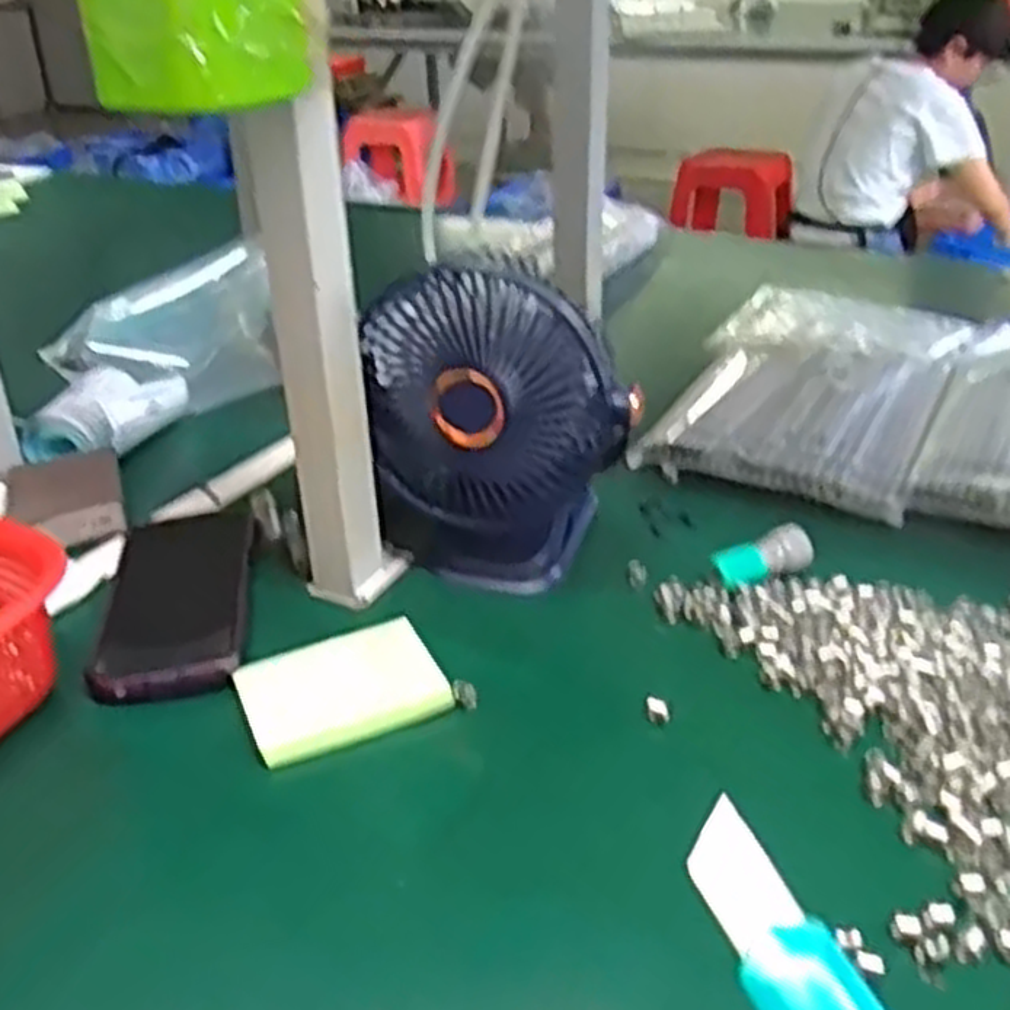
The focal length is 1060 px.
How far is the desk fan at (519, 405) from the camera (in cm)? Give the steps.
Edge pixels: (506, 257), (504, 592)
Physical size parallel to the image plane ~ 18.7 cm
Size in pixels = sqrt((506 - 504)**2 + (592 - 257)**2) = 335 px
Distance from the camera = focal length * physical size / size in pixels = 1060 * 18.7 / 335 = 59.2 cm
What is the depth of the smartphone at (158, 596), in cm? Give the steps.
Edge pixels: (169, 519), (169, 699)
Physical size parallel to the image plane ~ 10.1 cm
Size in pixels = 699 - 519 = 180 px
Distance from the camera = focal length * physical size / size in pixels = 1060 * 10.1 / 180 = 59.5 cm
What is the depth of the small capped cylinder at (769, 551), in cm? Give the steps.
Edge pixels: (720, 578), (810, 539)
Physical size parallel to the image plane ~ 5.7 cm
Size in pixels = sqrt((810 - 720)**2 + (578 - 539)**2) = 98 px
Distance from the camera = focal length * physical size / size in pixels = 1060 * 5.7 / 98 = 61.7 cm
